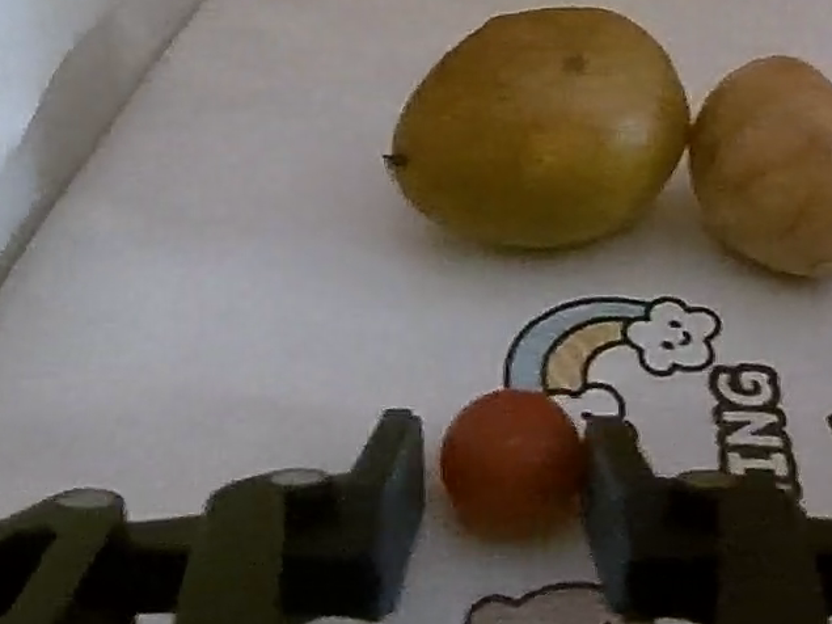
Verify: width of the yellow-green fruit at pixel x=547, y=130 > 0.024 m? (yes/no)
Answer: yes
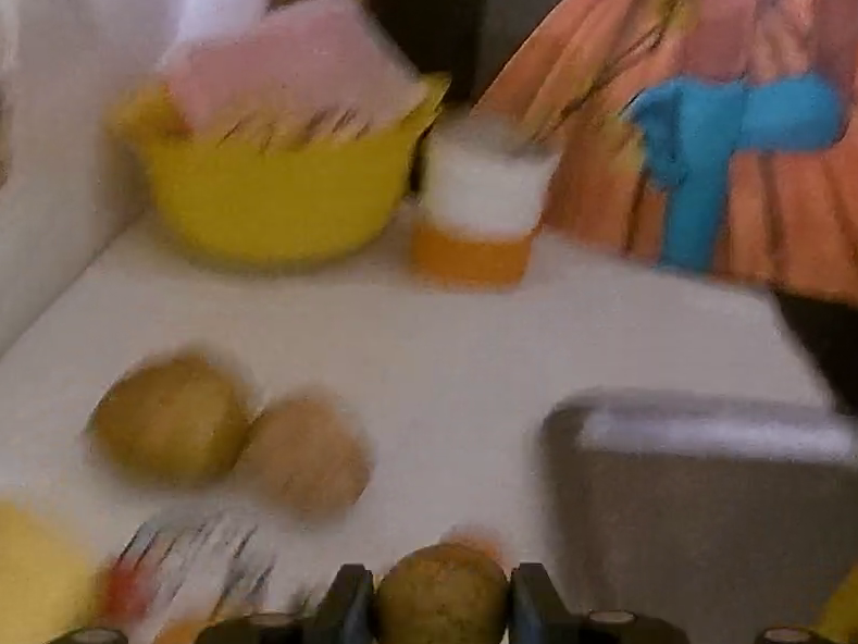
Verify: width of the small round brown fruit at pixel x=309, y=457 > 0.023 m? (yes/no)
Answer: yes
